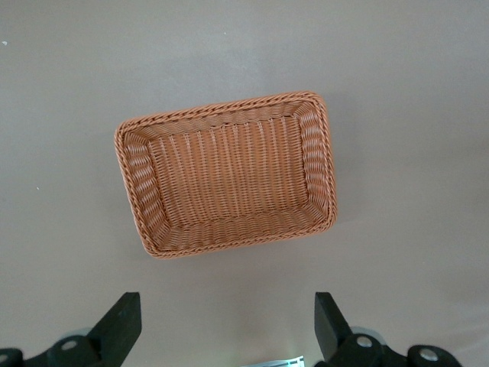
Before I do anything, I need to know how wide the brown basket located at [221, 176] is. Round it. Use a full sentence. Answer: Measured across, the brown basket located at [221, 176] comes to 24 cm.
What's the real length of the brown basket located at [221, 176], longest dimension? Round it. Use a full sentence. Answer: The actual length of the brown basket located at [221, 176] is close to 34 cm.
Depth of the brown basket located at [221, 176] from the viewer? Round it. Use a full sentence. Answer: The camera is separated from the brown basket located at [221, 176] by 55 cm.
